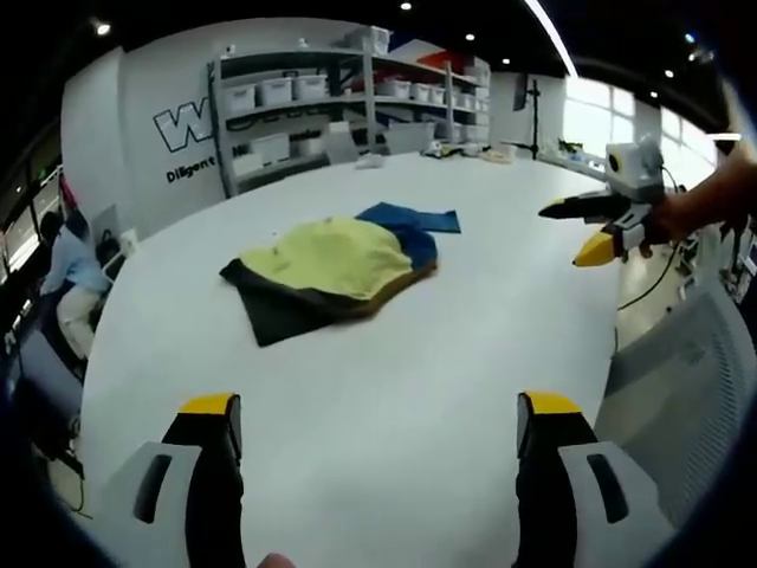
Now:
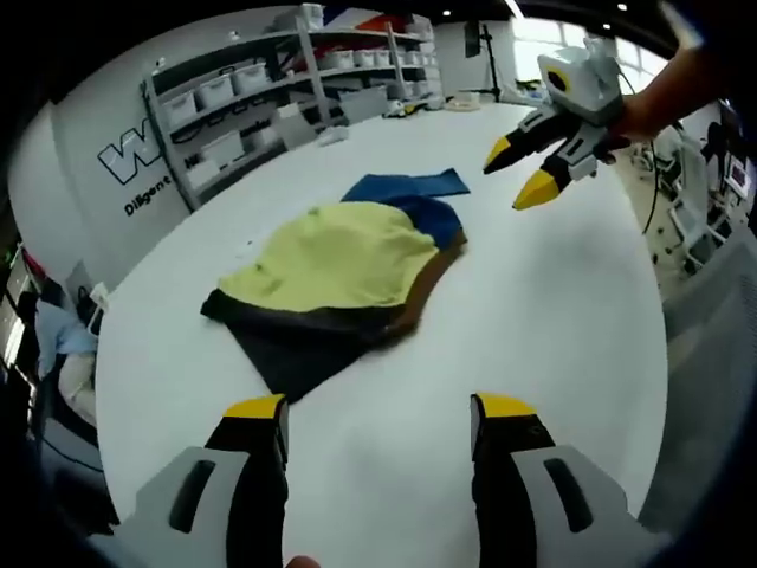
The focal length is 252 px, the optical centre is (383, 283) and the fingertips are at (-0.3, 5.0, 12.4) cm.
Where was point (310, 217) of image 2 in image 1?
[324, 223]
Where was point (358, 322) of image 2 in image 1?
[331, 302]
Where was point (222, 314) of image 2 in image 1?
[235, 278]
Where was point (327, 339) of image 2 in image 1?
[306, 309]
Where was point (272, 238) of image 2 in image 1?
[291, 232]
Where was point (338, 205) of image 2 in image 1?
[349, 220]
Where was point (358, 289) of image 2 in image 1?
[341, 281]
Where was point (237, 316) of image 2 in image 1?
[246, 281]
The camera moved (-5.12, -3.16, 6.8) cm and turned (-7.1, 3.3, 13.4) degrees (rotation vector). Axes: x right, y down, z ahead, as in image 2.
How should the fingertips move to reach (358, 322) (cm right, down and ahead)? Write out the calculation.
Match in image 1: (331, 302)
Lens distortion: small
Corrected for the turn = (331, 302) rotated by (7.1, -3.3, -13.4) degrees = (318, 284)
Shift in x = 318 - 358 = -40 px
Pixels from centre = 318 - 383 = -65 px
Depth = (focal length × move right - pixels from centre × move ahead) / shift = (252 × (-5.12) - (-65) × 6.8) / (-40) = (-1290.24 - (-442)) / (-40) = -848.24 / (-40) = 21.2 cm
Right of the camera = (x - centre x) × depth / focal length = (358 - 383) × 21.2 / 252 = -2.1 cm
Down from the camera = (y - centre y) × depth / focal length = (322 - 283) × 21.2 / 252 = 3.3 cm
Offset = (right, down, depth) - fingertips = (-2.1, 3.3, 21.2) - (-0.3, 5.0, 12.4) = (-1.8, -1.7, 8.8) cm
Is that point where the fingertips would close? no
